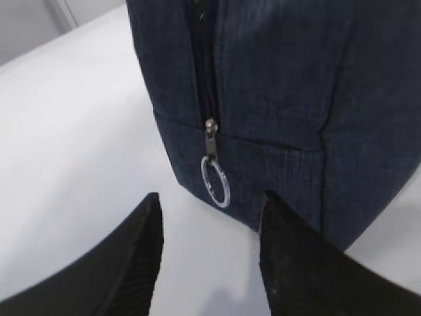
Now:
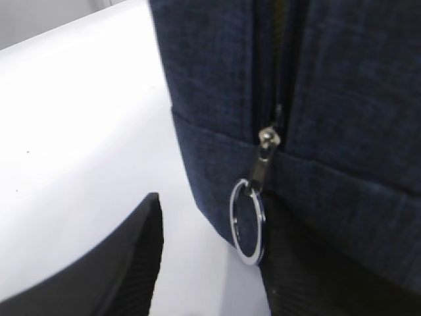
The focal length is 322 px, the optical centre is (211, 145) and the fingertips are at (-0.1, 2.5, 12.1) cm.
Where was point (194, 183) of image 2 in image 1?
[173, 160]
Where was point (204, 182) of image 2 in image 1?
[179, 159]
